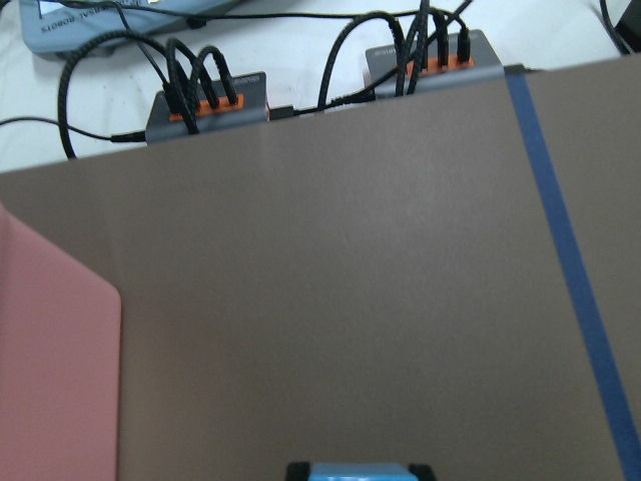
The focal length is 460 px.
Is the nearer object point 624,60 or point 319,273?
point 319,273

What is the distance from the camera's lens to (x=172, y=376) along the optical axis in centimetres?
21.4

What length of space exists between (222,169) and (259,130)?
0.030m

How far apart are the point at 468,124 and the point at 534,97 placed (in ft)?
0.125

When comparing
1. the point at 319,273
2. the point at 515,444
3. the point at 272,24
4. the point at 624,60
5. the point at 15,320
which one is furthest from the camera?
the point at 272,24

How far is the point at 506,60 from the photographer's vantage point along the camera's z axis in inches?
14.96

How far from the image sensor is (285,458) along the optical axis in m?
0.197

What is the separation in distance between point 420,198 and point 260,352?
10.7 centimetres

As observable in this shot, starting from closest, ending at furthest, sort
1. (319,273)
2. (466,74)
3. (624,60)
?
(319,273)
(624,60)
(466,74)

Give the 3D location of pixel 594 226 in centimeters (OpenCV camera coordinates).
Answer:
(12.8, -0.6, 21.6)

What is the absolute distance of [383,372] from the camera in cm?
20.5

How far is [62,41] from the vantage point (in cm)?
39.8

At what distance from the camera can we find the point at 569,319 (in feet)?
0.669

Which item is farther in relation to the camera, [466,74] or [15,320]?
[466,74]

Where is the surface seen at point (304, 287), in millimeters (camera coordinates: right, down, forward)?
(-8, 23, 222)

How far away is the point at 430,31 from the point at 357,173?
0.157 m

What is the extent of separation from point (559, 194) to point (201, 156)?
0.184 m

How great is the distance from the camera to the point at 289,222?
23.4 cm

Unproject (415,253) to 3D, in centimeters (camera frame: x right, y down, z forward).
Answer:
(4.5, 0.7, 22.2)

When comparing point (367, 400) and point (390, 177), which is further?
point (390, 177)

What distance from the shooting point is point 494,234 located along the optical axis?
22.1cm

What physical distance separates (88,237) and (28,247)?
89mm

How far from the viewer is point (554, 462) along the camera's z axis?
7.31 inches
